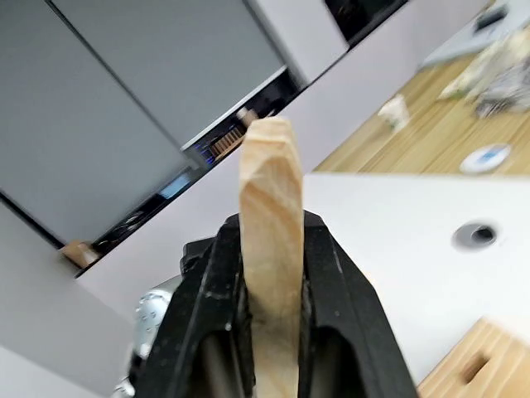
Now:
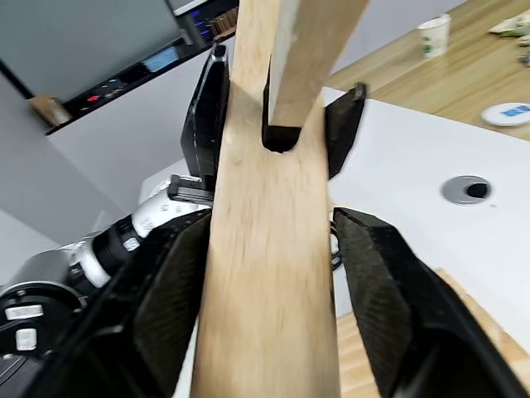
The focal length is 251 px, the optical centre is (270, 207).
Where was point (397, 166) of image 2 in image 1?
[406, 228]
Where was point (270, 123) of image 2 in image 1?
moved
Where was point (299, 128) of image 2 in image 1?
moved
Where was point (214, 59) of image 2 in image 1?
moved
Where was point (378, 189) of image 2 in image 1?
[397, 253]
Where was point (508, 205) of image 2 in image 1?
[519, 239]
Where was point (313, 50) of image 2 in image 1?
moved
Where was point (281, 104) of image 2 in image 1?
moved
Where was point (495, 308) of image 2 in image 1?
out of view
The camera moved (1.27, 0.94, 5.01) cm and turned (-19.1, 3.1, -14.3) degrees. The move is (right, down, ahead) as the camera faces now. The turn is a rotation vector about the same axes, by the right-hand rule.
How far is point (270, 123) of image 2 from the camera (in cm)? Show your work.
Same point in image 1: it moved, so can't triangulate
Depth ≈ 8.8 cm
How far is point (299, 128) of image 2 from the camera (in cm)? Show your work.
Same point in image 1: it moved, so can't triangulate
Depth ≈ 9.1 cm
